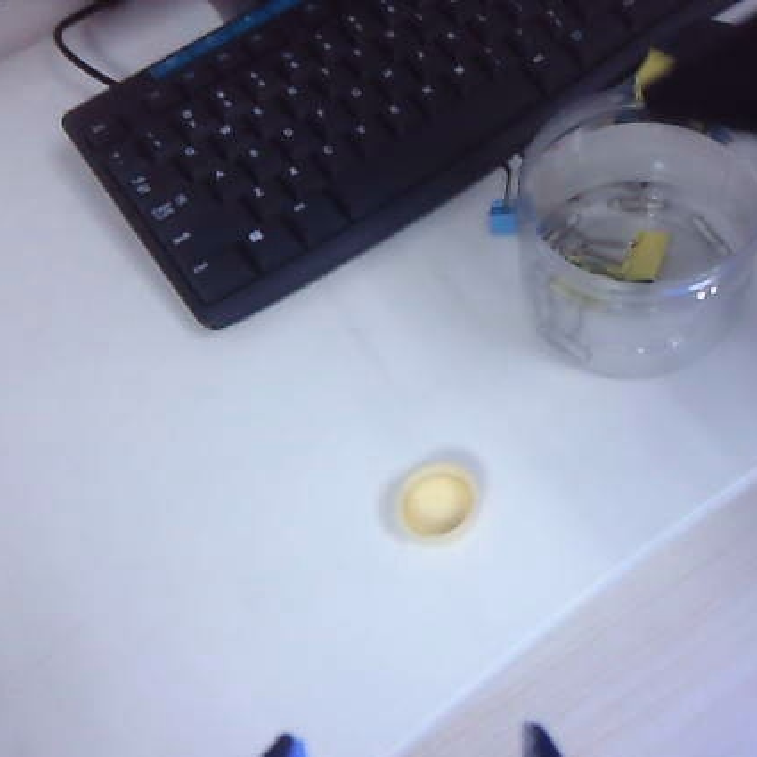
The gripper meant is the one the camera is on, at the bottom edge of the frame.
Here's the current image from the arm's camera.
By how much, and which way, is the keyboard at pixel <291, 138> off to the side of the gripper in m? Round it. Left 0.09 m
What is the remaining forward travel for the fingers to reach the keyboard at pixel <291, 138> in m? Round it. Approximately 0.34 m
